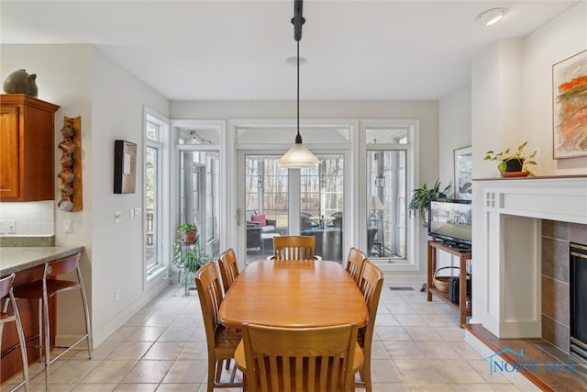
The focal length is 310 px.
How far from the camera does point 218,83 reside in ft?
12.3

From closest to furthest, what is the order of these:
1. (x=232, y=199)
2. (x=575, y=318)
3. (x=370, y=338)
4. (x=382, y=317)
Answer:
(x=370, y=338) → (x=575, y=318) → (x=382, y=317) → (x=232, y=199)

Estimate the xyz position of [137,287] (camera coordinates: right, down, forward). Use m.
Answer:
(-1.79, 1.05, 3.57)

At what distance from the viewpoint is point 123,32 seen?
256 centimetres

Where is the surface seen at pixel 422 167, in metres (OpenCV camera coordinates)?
(1.86, -0.41, 4.50)

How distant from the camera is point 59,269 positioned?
2281 mm

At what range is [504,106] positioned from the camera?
2.64m

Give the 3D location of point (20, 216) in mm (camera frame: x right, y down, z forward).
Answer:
(-2406, 178, 2746)

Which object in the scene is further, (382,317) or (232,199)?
(232,199)

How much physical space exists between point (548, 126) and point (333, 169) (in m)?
2.67

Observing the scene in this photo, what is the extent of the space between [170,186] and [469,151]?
12.8 ft

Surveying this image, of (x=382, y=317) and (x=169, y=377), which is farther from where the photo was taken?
(x=382, y=317)

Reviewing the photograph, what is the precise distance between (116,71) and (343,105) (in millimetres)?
2839

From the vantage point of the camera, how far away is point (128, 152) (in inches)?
128

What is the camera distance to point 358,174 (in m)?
4.48

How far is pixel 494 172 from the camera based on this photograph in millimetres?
2725

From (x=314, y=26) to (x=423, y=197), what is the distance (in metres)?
2.67

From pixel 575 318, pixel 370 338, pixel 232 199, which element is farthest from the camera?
pixel 232 199

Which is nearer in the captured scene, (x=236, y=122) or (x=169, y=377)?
(x=169, y=377)

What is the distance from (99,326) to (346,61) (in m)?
3.43

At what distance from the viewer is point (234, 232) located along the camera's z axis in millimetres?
4488

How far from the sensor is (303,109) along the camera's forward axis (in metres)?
4.46

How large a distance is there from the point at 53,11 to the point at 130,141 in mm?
1376
